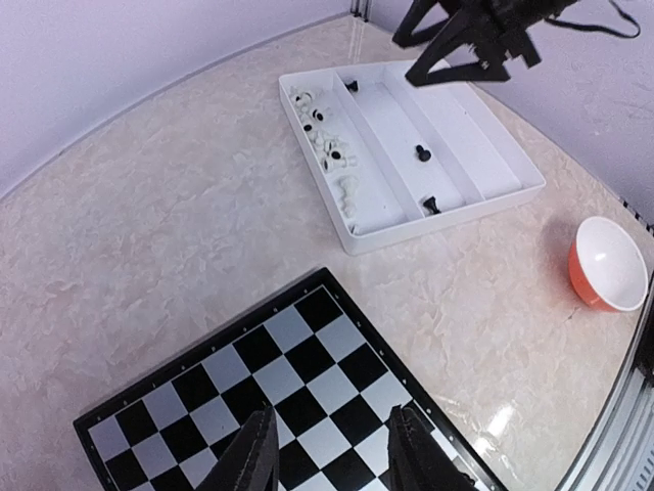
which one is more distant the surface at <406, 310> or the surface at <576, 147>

The surface at <576, 147>.

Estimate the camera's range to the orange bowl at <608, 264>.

13.6 in.

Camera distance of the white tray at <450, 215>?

14.0 in.

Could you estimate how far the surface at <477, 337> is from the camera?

12.7 in.

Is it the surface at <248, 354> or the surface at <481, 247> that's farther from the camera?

The surface at <481, 247>.

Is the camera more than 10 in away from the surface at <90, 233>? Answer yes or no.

Yes.

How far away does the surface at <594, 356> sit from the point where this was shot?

12.4 in.

